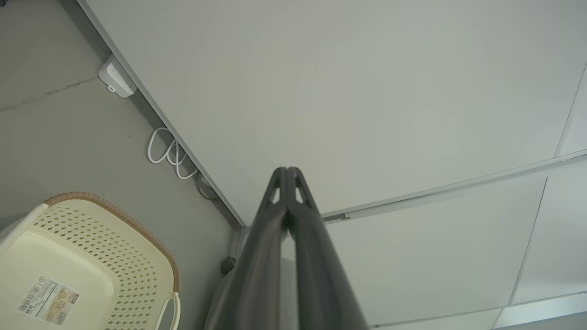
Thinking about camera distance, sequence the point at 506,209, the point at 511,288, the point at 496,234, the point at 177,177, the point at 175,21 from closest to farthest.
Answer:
the point at 175,21
the point at 177,177
the point at 506,209
the point at 496,234
the point at 511,288

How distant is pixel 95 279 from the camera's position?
0.43 metres

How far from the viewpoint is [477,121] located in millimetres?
662

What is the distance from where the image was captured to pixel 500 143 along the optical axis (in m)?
0.70

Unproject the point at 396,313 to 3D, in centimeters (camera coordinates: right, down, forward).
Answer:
(68.1, 101.4, 142.5)

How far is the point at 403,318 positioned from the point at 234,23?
1.91 metres

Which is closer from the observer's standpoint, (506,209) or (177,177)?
(177,177)

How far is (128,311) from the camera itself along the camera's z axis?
42.5 cm

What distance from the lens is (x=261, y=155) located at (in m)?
0.75

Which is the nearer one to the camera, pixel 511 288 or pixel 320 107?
pixel 320 107

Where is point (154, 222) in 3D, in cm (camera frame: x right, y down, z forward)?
(-38.6, 18.2, 62.7)

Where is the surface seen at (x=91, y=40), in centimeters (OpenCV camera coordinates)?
(-54.2, -32.0, 58.4)

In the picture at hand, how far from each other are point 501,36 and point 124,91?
3.307 ft

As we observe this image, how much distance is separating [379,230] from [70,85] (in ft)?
3.65

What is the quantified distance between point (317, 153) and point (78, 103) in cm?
64.0

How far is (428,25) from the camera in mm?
527

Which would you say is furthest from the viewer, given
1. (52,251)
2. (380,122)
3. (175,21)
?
(380,122)

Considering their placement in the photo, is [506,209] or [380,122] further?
[506,209]

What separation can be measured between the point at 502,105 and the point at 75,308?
3.704 feet

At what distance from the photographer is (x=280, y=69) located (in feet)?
1.94

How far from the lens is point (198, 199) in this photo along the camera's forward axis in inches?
33.02

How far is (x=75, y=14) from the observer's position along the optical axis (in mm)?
553

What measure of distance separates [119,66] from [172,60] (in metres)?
0.17
